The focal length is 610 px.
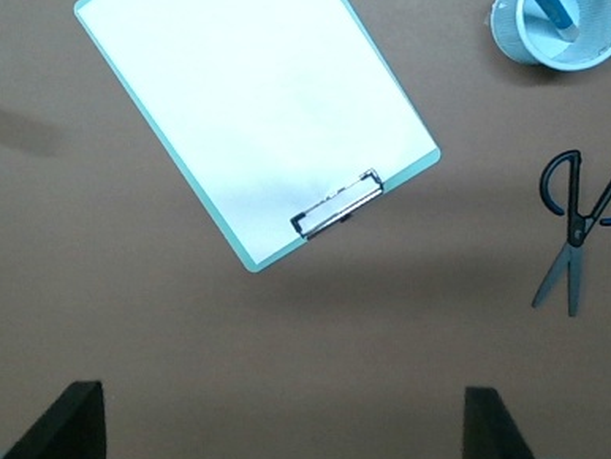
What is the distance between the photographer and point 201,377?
0.65m

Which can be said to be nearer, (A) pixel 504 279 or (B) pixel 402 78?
(B) pixel 402 78

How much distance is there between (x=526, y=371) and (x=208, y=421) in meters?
0.33

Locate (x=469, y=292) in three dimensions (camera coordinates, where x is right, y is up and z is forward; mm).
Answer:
(162, -61, 608)

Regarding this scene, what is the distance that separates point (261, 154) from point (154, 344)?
23.0 centimetres

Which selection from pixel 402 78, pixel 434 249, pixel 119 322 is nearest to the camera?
pixel 402 78

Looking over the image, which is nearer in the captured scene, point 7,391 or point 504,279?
point 504,279

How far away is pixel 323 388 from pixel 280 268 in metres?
0.14

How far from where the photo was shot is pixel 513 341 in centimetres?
61.6

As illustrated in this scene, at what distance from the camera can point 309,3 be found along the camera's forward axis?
0.55 metres

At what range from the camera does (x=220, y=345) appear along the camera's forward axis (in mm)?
644

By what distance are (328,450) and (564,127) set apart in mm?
406

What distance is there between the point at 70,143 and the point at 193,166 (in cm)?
12.5

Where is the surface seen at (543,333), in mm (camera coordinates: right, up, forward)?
(238, -103, 612)

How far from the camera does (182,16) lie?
566mm

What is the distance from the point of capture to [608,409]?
62.5 cm

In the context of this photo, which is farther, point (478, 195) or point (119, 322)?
point (119, 322)

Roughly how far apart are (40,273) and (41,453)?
1.846 ft

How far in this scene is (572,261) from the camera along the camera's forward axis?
59.0 centimetres

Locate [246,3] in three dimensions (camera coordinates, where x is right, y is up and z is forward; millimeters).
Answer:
(-55, 211, 558)

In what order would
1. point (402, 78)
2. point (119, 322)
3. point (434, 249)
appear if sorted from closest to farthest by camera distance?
point (402, 78), point (434, 249), point (119, 322)

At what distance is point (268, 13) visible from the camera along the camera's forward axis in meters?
0.56

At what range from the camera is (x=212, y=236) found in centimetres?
61.7
